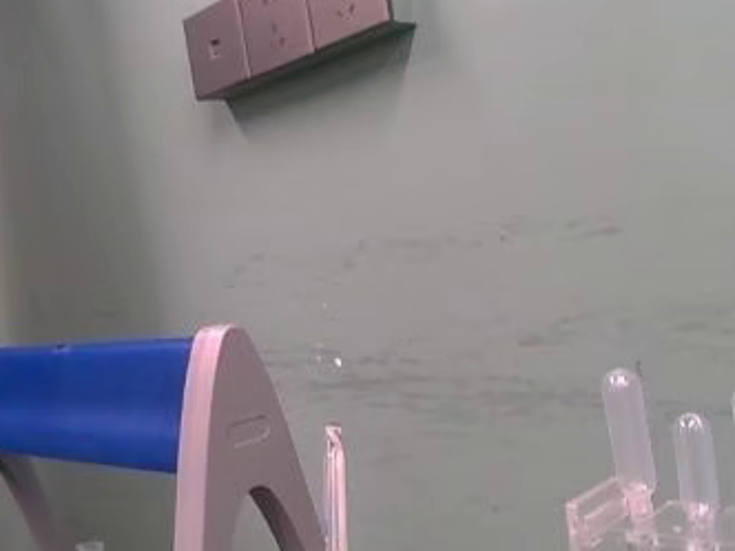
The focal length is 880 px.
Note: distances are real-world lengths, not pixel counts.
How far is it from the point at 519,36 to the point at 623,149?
0.12 m

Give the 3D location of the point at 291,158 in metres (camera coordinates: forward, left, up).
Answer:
(0.887, 0.079, 0.118)

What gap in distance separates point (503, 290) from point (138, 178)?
0.51 m

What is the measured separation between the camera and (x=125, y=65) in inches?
40.85

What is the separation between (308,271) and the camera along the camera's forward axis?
88.8 centimetres

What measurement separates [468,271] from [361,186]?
0.14m

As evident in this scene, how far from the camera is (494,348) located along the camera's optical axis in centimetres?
76.2

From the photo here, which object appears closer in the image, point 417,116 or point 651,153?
point 651,153

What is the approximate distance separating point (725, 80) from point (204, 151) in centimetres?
53.5

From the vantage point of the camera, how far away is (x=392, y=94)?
2.625 ft

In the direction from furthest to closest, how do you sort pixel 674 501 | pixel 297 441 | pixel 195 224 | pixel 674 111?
pixel 195 224 → pixel 297 441 → pixel 674 111 → pixel 674 501

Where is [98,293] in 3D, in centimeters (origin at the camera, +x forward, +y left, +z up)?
(112.5, 35.7, -2.3)

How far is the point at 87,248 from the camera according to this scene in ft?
3.72

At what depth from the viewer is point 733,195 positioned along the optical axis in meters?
0.63

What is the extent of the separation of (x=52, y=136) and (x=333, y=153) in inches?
19.86

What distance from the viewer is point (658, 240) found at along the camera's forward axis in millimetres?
668

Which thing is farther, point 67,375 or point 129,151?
point 129,151

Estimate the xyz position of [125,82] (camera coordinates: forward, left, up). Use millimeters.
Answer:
(1042, 294, 233)

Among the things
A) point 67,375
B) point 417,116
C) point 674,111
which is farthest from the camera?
point 417,116

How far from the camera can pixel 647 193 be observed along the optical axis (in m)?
0.67

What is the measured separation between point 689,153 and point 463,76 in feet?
0.64

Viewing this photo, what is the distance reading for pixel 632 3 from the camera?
2.178ft

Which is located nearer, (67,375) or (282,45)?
(67,375)
